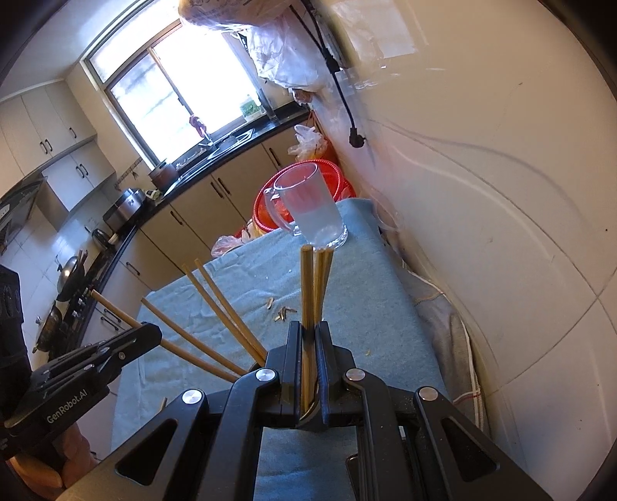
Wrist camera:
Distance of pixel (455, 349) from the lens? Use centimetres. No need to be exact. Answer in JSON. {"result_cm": 35}
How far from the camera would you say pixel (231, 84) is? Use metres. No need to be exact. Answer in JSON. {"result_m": 1.40}
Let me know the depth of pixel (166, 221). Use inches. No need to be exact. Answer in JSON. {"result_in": 57}
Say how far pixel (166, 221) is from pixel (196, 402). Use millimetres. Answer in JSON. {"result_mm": 1718}
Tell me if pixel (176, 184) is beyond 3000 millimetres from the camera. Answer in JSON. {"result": false}
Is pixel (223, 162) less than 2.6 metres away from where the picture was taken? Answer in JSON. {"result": true}
